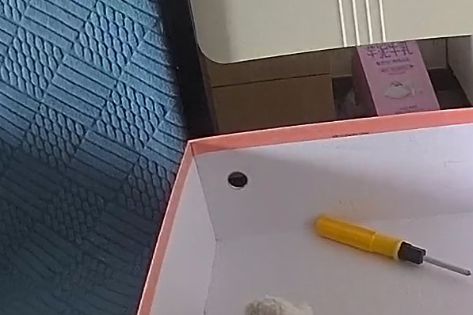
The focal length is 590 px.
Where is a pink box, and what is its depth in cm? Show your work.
Location: (391, 77)
Edge pixels: (355, 82), (429, 75)
Size in the image = sqrt((429 - 355)**2 + (82 - 75)**2) = 74 px
Actual size ~ 17.8 cm
Depth = focal length * actual size / size in the image = 590 * 17.8 / 74 = 141.9 cm
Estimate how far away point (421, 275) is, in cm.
52.2
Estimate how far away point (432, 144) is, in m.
0.509
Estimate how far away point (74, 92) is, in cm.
52.2
